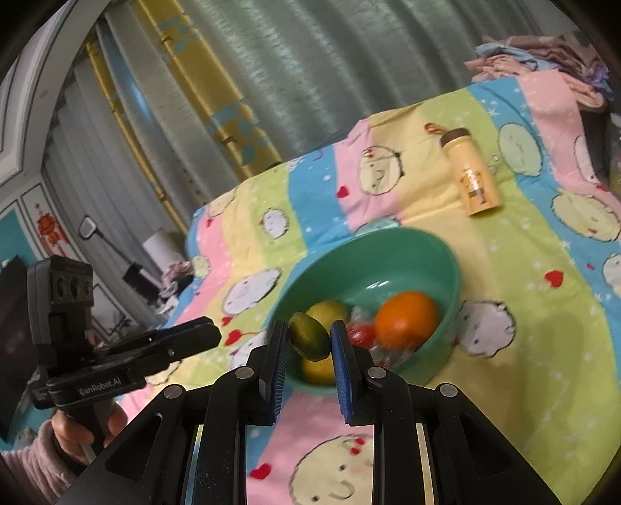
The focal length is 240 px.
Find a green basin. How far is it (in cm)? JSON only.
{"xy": [382, 263], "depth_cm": 29.9}
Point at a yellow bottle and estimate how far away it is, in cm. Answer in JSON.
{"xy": [477, 186], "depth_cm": 27.9}
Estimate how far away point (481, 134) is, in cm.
29.7
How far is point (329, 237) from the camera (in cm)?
53.0
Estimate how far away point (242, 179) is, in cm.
102.7
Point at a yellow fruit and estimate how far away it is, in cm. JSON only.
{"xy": [318, 372], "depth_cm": 21.6}
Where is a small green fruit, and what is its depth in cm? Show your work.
Location: (309, 337)
Edge pixels: (292, 316), (325, 358)
Apparent size = √((325 - 292)² + (358 - 316)²) = 53 px
True size ≈ 2.8 cm
Distance = focal length × true size / apparent size = 240 × 2.8 / 53 = 12.7 cm
